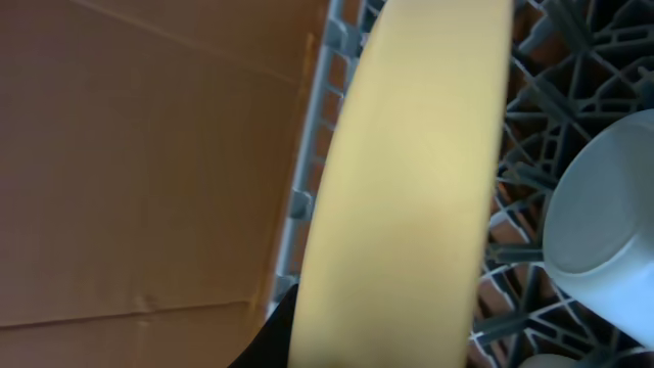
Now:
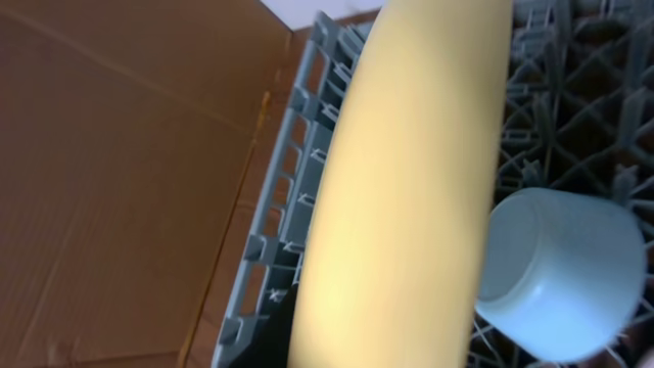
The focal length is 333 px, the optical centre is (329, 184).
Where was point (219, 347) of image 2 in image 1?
[272, 304]
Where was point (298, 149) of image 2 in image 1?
[338, 92]
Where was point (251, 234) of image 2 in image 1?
[294, 190]
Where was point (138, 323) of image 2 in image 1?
[209, 276]
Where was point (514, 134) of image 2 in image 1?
[625, 35]
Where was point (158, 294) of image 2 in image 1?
[224, 250]
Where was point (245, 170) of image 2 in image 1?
[295, 122]
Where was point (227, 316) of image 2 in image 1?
[277, 273]
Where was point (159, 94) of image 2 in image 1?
[196, 51]
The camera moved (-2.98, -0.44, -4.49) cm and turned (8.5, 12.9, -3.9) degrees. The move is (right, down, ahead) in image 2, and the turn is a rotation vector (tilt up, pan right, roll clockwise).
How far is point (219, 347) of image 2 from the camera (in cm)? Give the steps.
In image 1: (272, 304)
Lens distortion: small
Corrected for the turn = (272, 304) rotated by (-8.5, -12.9, 3.9) degrees = (172, 368)
Parallax in x = 172 - 219 = -47 px
Pixels from centre = 172 - 329 = -157 px
Depth = (focal length * move right - pixels from centre * move ahead) / parallax = (333 * (-2.98) - (-157) * (-4.49)) / (-47) = (-992.34 - 704.93) / (-47) = -1697.27 / (-47) = 36.1 cm
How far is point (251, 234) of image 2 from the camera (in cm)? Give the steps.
In image 1: (294, 190)
Lens distortion: small
Corrected for the turn = (294, 190) rotated by (-8.5, -12.9, 3.9) degrees = (212, 236)
Parallax in x = 212 - 251 = -39 px
Pixels from centre = 212 - 329 = -117 px
Depth = (focal length * move right - pixels from centre * move ahead) / parallax = (333 * (-2.98) - (-117) * (-4.49)) / (-39) = (-992.34 - 525.33) / (-39) = -1517.67 / (-39) = 38.9 cm
